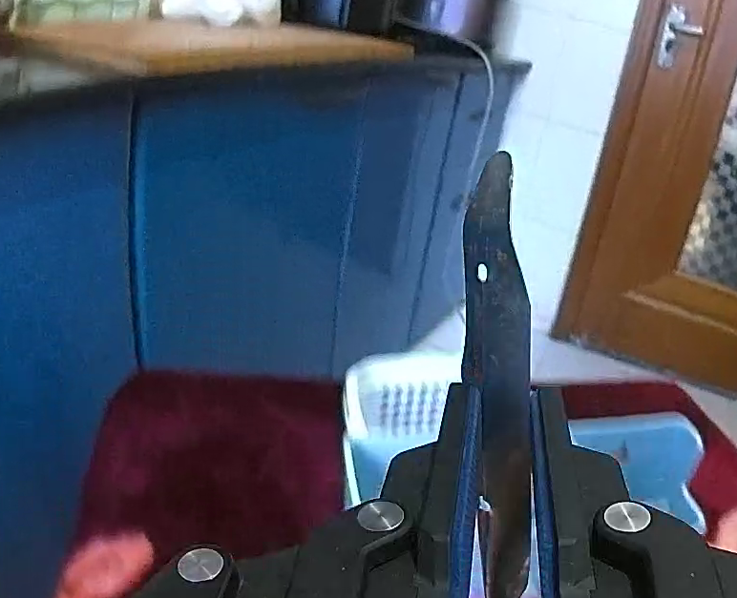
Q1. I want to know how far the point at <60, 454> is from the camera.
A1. 62.1 cm

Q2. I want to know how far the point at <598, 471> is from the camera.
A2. 8.8 cm

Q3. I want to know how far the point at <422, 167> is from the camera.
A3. 122.8 cm

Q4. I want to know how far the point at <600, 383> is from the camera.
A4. 57.6 cm

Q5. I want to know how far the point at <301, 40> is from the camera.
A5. 80.0 cm

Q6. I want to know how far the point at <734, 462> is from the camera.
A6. 46.7 cm

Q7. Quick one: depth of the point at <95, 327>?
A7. 62.6 cm

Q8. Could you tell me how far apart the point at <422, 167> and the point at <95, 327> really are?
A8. 80.1 cm

